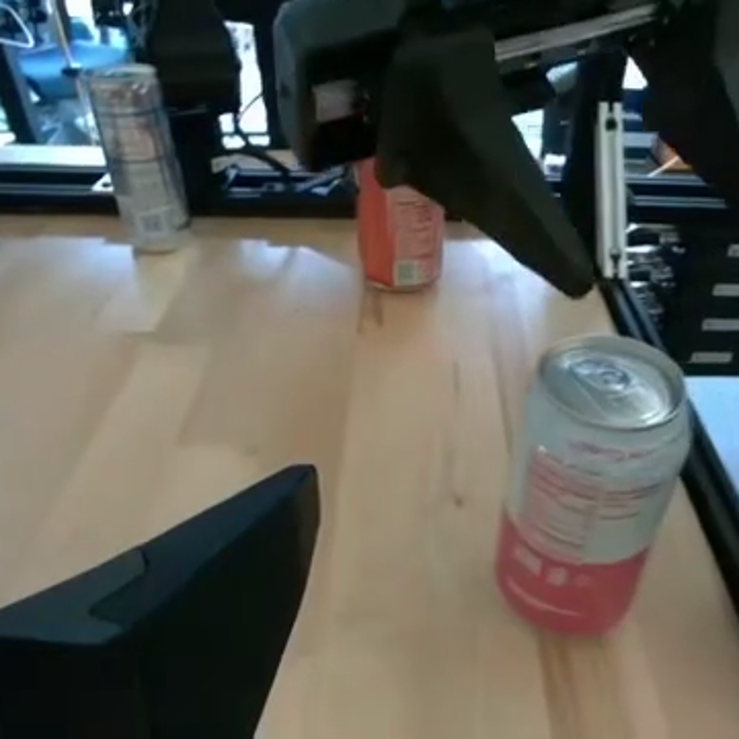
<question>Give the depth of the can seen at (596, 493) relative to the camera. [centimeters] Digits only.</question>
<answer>22.9</answer>
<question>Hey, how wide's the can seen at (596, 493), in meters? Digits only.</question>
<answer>0.058</answer>
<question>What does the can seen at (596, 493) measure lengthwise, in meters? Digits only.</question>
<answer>0.125</answer>
